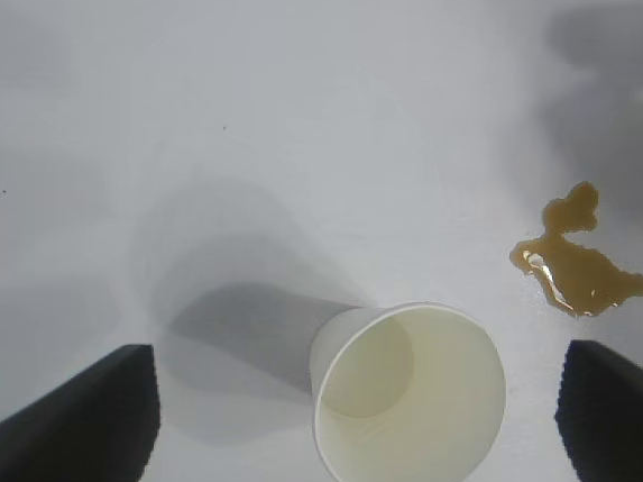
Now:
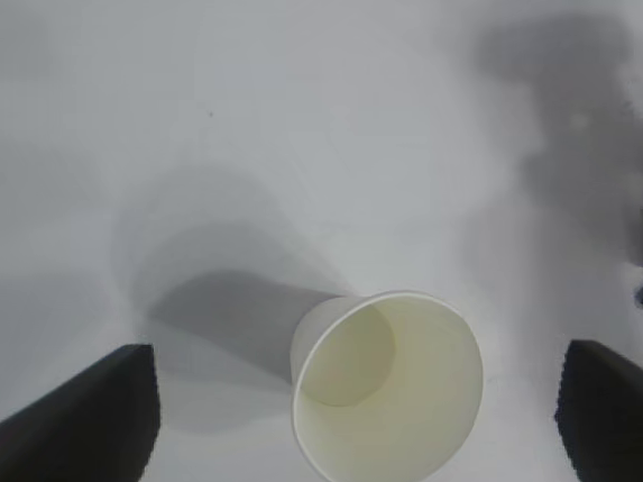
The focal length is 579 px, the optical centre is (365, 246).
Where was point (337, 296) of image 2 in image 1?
[355, 307]
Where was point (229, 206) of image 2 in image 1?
[245, 215]
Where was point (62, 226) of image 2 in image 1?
[78, 237]
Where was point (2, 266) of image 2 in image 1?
[19, 278]
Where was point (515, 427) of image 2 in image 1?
[539, 441]
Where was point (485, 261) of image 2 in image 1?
[506, 269]
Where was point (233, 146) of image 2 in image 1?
[249, 155]
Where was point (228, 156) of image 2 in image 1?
[244, 165]
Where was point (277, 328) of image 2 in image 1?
[294, 339]
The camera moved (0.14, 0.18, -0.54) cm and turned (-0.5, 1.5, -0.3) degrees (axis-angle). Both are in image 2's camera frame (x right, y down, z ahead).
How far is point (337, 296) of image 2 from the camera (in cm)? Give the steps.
Same point in image 1: (355, 307)
Lens distortion: small
Corrected for the turn = (355, 307) rotated by (0.5, -1.5, 0.3) degrees = (340, 302)
Parallax in y = 302 − 296 = 6 px, too small to triangulate
Estimated depth ≈ 28.2 cm
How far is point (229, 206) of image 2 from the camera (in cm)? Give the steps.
Same point in image 1: (245, 215)
Lens distortion: small
Corrected for the turn = (245, 215) rotated by (0.5, -1.5, 0.3) degrees = (229, 209)
Parallax in y = 209 − 206 = 3 px, too small to triangulate
Estimated depth ≈ 26.7 cm
